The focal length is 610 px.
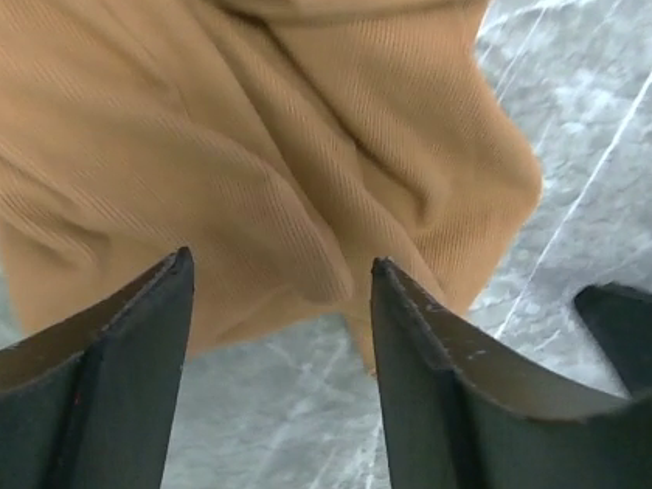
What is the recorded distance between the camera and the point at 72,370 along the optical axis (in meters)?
0.079

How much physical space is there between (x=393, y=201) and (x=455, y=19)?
0.070 metres

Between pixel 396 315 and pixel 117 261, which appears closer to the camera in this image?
pixel 396 315

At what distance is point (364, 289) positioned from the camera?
23.4cm

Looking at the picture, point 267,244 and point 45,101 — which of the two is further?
point 267,244

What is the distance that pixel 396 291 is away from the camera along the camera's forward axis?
0.120 meters

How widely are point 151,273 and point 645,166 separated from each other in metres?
0.281

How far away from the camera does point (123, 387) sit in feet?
0.316

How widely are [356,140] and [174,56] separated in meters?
0.072

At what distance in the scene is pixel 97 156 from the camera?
0.570 feet

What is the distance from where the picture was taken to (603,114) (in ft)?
0.958

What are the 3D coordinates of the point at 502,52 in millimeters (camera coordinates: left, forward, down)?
(-74, 253, -81)

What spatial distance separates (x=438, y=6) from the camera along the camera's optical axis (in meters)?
0.190

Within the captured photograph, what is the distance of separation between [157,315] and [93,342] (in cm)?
2.7

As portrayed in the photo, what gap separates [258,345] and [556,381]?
170 millimetres

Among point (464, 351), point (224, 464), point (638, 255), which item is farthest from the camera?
point (638, 255)

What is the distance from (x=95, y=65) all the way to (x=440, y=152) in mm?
123

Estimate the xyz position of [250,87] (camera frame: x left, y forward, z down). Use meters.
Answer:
(0.024, 0.190, -0.050)

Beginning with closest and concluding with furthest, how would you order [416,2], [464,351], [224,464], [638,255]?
1. [464,351]
2. [416,2]
3. [224,464]
4. [638,255]

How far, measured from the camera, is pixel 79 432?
0.080 m

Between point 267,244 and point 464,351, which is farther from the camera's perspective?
point 267,244

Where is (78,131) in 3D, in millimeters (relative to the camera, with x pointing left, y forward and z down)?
(71, 169, -32)

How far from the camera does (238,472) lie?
25.2 cm
